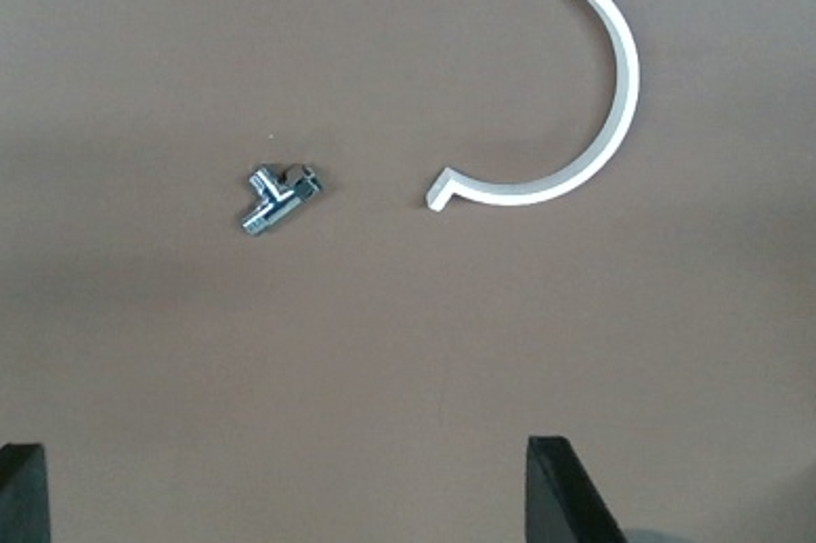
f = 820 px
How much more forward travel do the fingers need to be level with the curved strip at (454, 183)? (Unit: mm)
around 379 mm

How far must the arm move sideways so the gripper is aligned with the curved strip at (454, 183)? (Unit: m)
right: 0.084 m

